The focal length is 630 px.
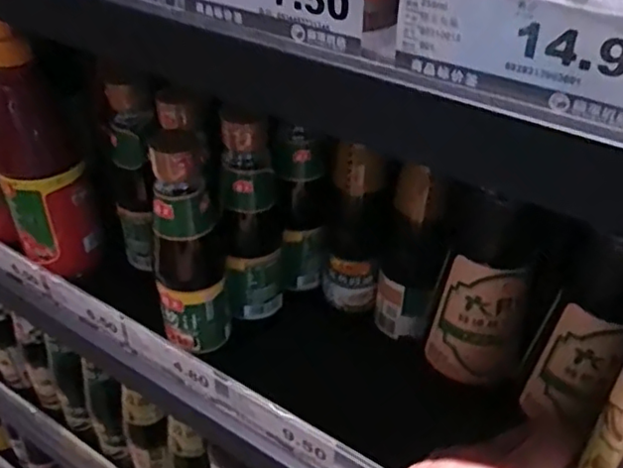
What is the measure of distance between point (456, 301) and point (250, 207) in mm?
159

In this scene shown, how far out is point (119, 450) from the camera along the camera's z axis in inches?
29.04

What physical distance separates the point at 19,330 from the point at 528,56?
697 mm

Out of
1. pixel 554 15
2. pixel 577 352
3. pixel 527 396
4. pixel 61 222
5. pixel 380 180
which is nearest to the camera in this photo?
pixel 554 15

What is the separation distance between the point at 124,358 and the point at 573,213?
0.370m

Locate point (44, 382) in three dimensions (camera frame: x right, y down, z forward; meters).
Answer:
(-0.329, 0.183, 0.781)

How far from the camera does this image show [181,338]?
480mm

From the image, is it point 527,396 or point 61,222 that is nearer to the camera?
point 527,396

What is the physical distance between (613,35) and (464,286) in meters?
0.243

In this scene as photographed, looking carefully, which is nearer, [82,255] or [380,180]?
[380,180]

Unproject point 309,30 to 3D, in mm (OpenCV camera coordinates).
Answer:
(-1, -81, 250)

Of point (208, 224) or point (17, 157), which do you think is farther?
point (17, 157)

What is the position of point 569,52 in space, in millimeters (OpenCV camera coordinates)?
(80, -57, 197)

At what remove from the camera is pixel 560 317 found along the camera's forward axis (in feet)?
1.259

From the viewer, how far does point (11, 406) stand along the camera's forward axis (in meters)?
0.850

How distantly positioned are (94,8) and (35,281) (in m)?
0.311

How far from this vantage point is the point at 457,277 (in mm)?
415

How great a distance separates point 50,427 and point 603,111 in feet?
2.495

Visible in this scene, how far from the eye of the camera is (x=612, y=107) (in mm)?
199

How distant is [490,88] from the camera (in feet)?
0.720

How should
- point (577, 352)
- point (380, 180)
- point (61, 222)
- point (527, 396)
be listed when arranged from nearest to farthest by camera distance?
1. point (577, 352)
2. point (527, 396)
3. point (380, 180)
4. point (61, 222)

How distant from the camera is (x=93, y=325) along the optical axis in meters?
0.536

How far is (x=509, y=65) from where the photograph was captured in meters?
0.210
